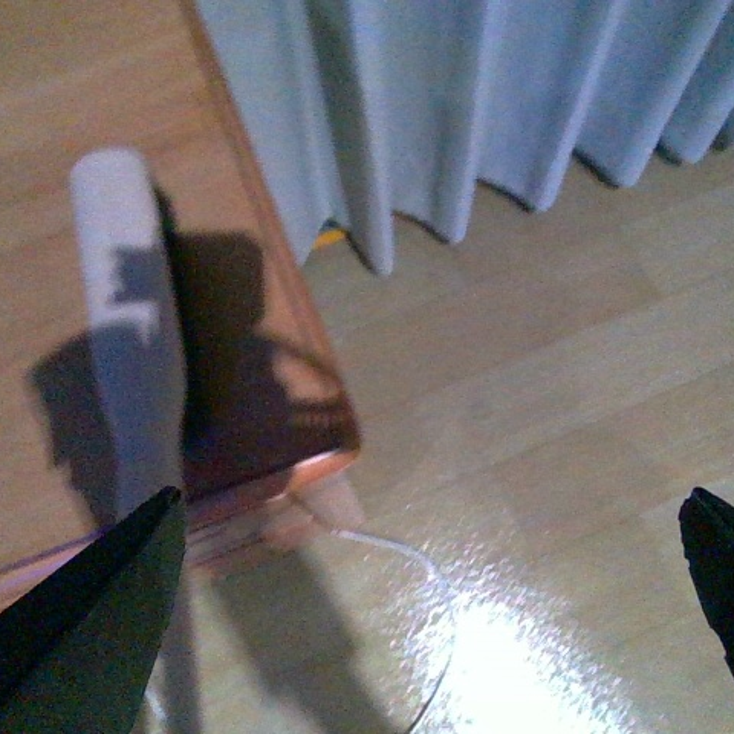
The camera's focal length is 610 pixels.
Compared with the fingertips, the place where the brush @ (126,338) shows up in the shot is higher.
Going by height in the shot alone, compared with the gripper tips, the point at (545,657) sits lower.
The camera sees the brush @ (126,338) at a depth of 0.265m.
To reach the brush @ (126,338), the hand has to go left.
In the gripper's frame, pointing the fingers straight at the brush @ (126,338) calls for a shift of 0.118m to the left and 0.050m down.
